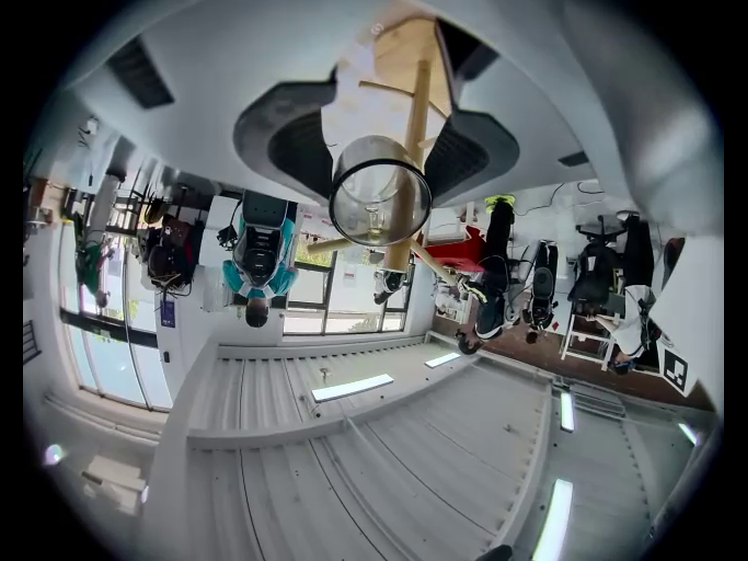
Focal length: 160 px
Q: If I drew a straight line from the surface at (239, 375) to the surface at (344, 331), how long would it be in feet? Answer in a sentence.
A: The Euclidean distance from the surface at (239, 375) to the surface at (344, 331) measures 8.0 ft.
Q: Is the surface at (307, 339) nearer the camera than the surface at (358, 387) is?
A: No
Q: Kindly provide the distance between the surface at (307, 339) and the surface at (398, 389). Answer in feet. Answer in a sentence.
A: The surface at (398, 389) lies at a distance from the surface at (307, 339) of about 6.9 ft.
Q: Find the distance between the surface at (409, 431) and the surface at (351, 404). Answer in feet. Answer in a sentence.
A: Measured point to point, the surface at (409, 431) and the surface at (351, 404) are 2.9 ft apart.
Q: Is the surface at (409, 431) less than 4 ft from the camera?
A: No
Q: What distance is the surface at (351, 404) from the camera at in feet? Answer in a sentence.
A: From the lens, the surface at (351, 404) is about 6.7 ft away.
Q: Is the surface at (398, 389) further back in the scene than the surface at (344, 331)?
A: No
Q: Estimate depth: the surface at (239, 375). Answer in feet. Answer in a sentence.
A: Along the camera's viewing axis, the surface at (239, 375) is 6.4 ft out.
